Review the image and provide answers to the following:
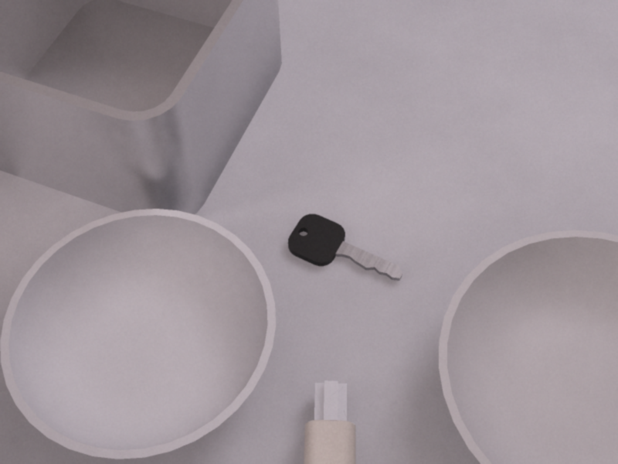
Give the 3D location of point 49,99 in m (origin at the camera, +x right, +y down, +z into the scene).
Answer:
(-0.095, -0.048, 0.290)

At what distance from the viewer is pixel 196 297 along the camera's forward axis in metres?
0.317

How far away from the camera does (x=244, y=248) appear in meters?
0.306

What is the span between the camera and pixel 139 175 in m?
0.311

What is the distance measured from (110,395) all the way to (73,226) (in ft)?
0.268

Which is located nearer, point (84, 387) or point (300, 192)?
point (84, 387)

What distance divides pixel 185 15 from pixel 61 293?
164 mm

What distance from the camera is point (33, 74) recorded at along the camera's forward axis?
1.258ft

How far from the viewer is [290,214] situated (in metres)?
0.342

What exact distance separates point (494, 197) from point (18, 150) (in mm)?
203

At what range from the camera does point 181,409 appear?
0.955ft

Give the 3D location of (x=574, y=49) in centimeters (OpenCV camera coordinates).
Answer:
(13.1, -9.0, 39.3)

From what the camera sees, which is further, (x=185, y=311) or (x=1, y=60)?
(x=1, y=60)

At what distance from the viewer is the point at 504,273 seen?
305 mm

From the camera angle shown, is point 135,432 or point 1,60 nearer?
point 135,432

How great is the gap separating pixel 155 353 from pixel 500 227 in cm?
15.2

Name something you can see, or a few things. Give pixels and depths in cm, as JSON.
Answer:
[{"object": "plug", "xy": [330, 428], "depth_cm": 27.9}, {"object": "key", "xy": [334, 245], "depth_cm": 33.0}]

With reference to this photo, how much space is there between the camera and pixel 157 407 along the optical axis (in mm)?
293
